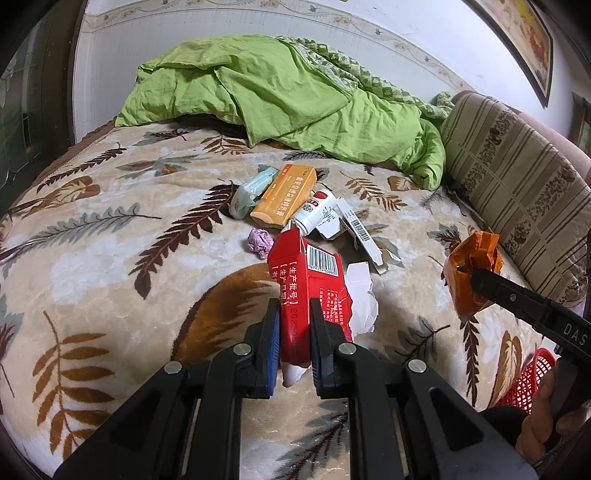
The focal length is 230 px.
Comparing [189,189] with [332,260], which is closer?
[332,260]

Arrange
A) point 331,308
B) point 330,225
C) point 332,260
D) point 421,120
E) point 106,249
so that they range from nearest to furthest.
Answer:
point 331,308
point 332,260
point 106,249
point 330,225
point 421,120

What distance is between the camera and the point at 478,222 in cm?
56.0

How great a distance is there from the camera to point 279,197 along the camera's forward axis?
28.4cm

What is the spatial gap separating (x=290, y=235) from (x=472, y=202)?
0.798 metres

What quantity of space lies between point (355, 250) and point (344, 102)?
1.645 feet

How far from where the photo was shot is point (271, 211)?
10.81 inches

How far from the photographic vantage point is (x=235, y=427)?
45mm

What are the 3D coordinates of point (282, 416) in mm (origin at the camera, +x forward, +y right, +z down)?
(125, -9, 118)

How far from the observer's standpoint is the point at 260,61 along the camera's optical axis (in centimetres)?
42.7

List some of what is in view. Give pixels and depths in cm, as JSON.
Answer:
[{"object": "pink paper ball", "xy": [260, 241], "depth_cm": 23.8}, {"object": "leaf-patterned blanket", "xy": [110, 259], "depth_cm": 17.9}, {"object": "white box", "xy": [360, 230], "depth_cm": 26.8}, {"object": "orange box", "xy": [286, 194], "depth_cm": 28.5}, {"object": "teal packet", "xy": [251, 189], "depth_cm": 25.8}, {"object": "flattened red carton", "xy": [306, 284], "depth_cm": 10.7}]

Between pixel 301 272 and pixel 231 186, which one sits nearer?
pixel 301 272

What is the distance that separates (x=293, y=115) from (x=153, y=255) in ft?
1.535

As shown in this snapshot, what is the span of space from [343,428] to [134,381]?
0.508 feet

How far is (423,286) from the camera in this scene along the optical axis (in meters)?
0.269

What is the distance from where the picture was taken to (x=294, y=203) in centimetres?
27.7

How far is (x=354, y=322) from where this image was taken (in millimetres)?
143

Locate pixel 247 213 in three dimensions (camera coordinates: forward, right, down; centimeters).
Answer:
(28.1, -6.0, -4.1)
